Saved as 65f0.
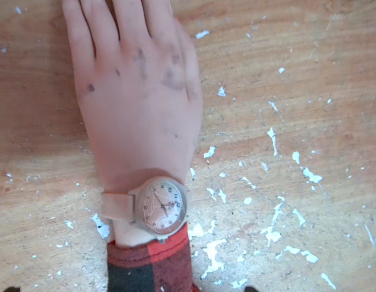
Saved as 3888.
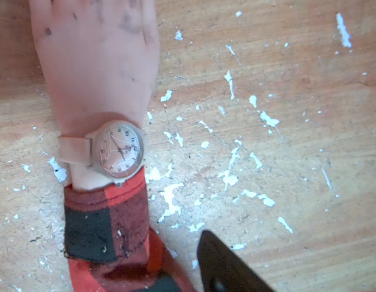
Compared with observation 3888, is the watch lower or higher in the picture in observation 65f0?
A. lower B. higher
A
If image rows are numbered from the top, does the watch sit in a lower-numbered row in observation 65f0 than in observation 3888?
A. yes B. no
B
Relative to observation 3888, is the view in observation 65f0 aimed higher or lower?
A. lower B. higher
B
